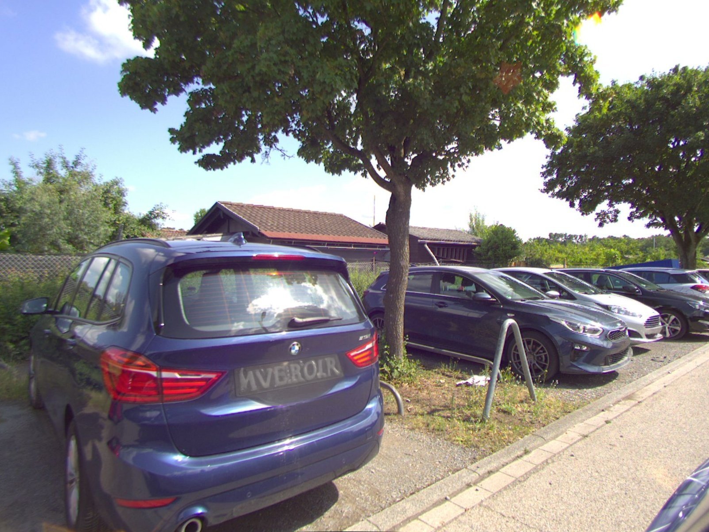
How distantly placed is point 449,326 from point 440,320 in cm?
17

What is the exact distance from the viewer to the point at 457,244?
60.3 ft

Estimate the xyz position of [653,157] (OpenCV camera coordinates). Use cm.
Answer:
(919, -321, 1362)

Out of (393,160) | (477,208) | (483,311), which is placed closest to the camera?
(393,160)

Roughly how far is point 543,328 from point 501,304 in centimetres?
65

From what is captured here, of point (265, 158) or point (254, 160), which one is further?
point (265, 158)

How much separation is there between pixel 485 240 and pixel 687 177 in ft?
22.9

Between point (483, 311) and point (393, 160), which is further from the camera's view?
point (483, 311)

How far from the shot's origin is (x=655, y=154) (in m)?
13.6

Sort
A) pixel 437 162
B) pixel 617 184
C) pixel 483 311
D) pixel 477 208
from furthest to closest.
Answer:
1. pixel 477 208
2. pixel 617 184
3. pixel 483 311
4. pixel 437 162

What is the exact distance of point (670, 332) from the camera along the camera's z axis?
30.3 feet

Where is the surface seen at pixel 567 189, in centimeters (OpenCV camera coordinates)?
(800, -277, 1656)

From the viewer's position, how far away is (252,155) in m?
5.83

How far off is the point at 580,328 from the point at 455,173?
8.13 ft

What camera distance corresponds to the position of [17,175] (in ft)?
46.2

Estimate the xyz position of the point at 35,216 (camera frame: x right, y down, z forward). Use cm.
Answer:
(-838, -125, 1143)

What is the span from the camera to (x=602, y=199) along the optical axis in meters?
18.1

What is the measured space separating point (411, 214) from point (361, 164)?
0.90m

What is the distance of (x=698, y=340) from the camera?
893 centimetres

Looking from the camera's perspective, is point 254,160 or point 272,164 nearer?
point 254,160

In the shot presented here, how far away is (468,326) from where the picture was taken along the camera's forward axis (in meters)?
6.47

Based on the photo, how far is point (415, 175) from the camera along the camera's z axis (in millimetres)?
5445

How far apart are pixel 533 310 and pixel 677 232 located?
13.9 meters
